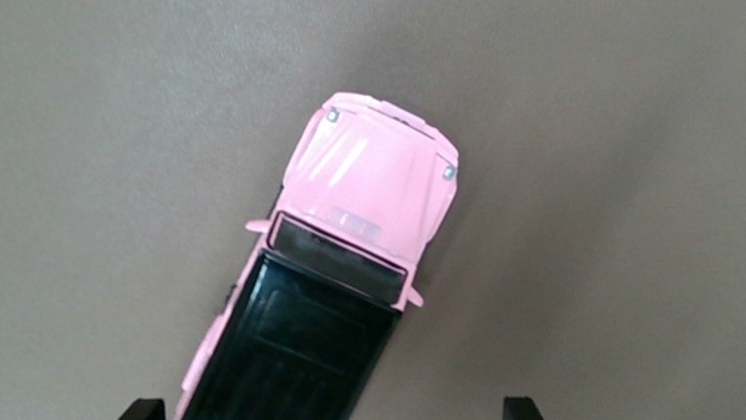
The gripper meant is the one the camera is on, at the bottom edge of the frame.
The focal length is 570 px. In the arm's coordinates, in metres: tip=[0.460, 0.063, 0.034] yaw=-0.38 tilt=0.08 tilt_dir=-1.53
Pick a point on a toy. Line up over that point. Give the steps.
Toy: at (323, 335)
Spot straight below the gripper: (335, 408)
Gap right in the image ≈ -0.002 m
Gap up in the image ≈ 0.024 m
Image right, in the arm's axes = (cos(yaw), sin(yaw)) = (cos(-0.38), sin(-0.38)) = (0.929, -0.371)
Image up, in the arm's axes = (-sin(yaw), cos(yaw)) = (0.371, 0.929)
Move = gap right × image right + gap up × image up = -0.002 × (0.929, -0.371) + 0.024 × (0.371, 0.929) = (0.007, 0.023) m
Target = tip + move = (0.460, 0.063) + (0.007, 0.023) = (0.467, 0.086) m
Distance to move = √(0.007² + 0.023²) = 0.024 m
Lined up already (within 0.02 m)? 0.024 ≥ 0.02, so no
